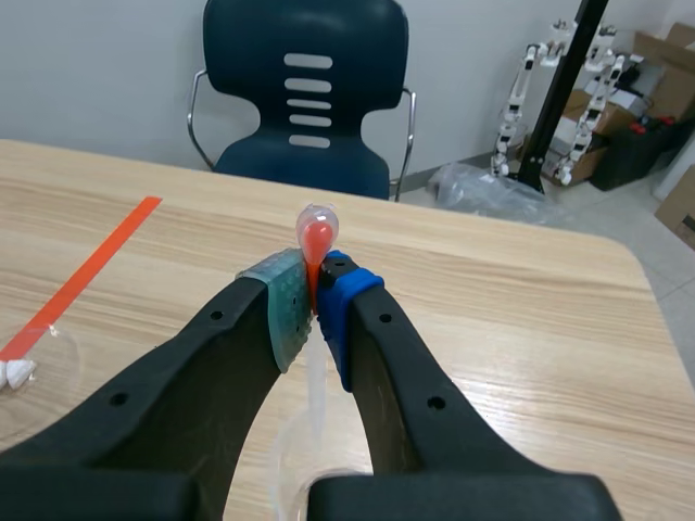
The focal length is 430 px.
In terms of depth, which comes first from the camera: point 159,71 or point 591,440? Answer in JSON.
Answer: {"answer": "point 591,440"}
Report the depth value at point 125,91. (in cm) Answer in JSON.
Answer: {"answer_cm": 100.6}
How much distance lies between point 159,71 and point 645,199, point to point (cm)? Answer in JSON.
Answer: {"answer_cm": 187.1}
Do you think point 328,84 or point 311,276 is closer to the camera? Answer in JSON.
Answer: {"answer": "point 311,276"}
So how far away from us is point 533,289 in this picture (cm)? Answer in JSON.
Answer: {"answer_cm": 41.1}
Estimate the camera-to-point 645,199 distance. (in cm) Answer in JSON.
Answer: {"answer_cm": 177.1}
